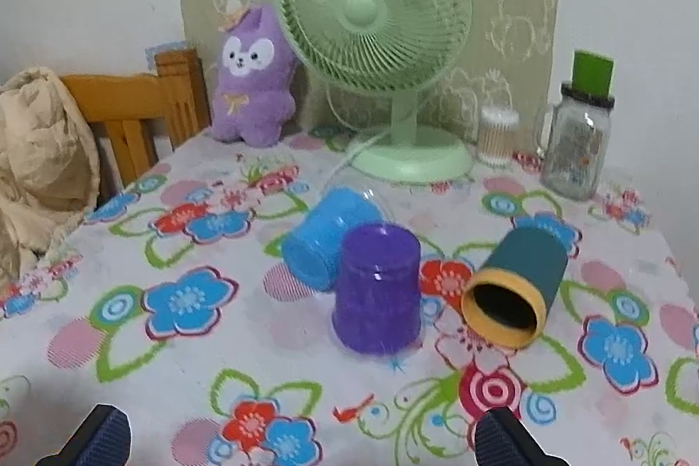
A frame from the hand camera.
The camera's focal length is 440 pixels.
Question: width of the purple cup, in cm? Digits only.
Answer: 5.7

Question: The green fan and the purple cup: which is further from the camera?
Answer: green fan

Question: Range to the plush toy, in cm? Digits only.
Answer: 59.5

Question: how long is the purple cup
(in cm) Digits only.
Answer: 9.1

